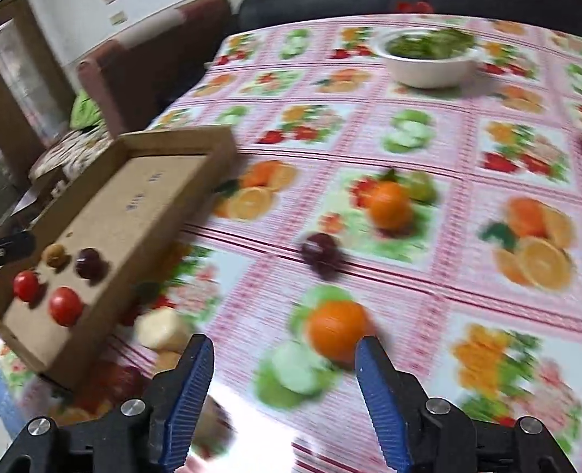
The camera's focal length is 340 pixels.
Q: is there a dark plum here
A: Yes
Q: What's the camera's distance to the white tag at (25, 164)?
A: White tag not found
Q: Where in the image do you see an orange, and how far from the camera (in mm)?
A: (335, 329), 165 mm
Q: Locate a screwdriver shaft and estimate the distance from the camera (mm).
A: Not in frame
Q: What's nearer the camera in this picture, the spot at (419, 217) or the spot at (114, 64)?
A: The spot at (419, 217)
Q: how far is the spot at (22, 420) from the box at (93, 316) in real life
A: 125 mm
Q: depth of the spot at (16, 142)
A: 2217 mm
